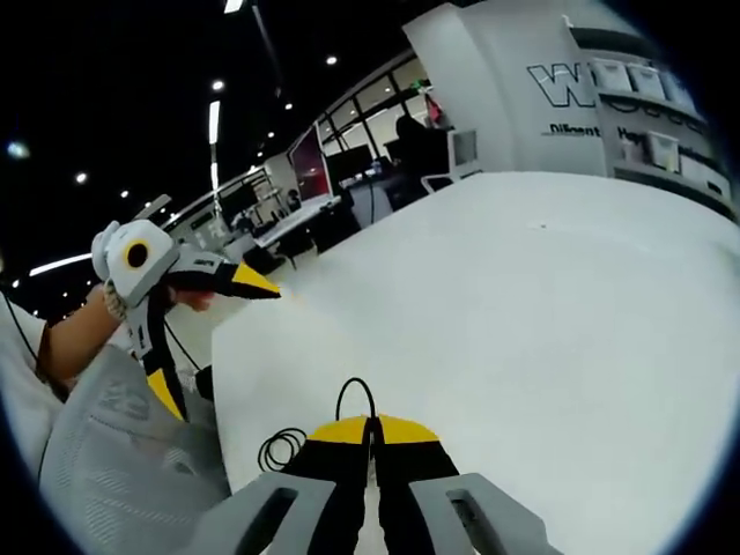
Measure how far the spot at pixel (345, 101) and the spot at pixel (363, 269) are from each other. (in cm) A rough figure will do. 403 cm or so.
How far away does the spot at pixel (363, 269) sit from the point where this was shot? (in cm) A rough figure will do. Maybe 45 cm.
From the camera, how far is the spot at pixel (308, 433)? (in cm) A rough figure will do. Close to 20 cm.
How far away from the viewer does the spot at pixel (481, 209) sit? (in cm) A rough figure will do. Close to 51 cm.
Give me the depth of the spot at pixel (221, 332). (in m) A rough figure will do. About 0.47 m.
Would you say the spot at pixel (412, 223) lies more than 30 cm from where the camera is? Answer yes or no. Yes.
